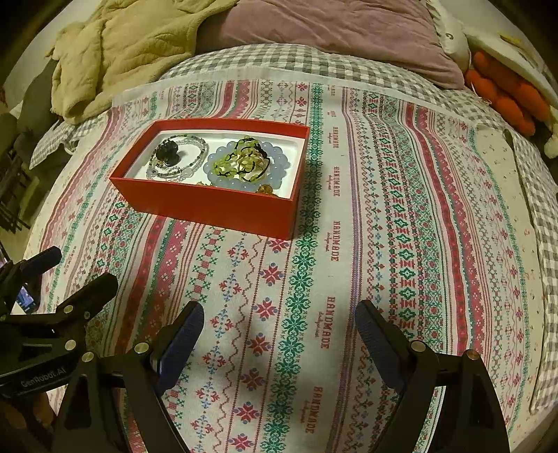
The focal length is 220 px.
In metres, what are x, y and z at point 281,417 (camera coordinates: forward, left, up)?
(0.122, -0.001, -0.128)

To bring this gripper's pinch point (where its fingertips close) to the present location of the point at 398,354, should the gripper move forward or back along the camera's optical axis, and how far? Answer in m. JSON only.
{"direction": "back", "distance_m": 0.064}

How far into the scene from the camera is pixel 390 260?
0.564 ft

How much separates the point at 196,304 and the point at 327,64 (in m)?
0.437

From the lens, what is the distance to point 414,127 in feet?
0.881

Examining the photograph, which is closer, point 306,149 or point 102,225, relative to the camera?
point 306,149

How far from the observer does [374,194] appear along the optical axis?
7.86 inches

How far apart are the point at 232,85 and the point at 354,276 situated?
0.351 metres

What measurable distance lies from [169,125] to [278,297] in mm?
217

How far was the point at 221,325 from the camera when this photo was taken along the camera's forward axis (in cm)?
15.5

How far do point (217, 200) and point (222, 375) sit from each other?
132 mm

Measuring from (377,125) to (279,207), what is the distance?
0.224 m

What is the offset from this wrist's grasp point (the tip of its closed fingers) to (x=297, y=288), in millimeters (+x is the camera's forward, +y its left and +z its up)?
(37, -13, 3)

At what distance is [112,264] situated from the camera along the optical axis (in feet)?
0.574

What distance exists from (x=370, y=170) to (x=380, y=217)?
6.1cm

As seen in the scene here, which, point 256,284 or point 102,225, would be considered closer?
point 256,284

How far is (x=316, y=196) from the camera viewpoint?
206 millimetres

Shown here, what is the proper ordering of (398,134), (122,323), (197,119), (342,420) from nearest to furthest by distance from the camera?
(342,420)
(122,323)
(197,119)
(398,134)

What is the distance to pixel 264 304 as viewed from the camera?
16.2cm

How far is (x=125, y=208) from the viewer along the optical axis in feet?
0.658

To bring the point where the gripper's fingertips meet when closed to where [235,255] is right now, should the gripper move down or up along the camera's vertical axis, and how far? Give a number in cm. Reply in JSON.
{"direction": "up", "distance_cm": 2.8}

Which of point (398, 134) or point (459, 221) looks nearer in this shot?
point (459, 221)

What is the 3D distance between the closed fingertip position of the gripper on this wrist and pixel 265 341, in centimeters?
4.3

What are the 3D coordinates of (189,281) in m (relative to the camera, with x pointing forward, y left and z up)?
(0.170, 0.077, -0.031)

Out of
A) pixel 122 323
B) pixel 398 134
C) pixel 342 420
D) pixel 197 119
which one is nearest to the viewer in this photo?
pixel 342 420

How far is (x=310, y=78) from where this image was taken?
0.897 feet

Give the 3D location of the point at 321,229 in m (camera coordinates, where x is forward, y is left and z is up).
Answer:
(0.188, -0.037, 0.014)
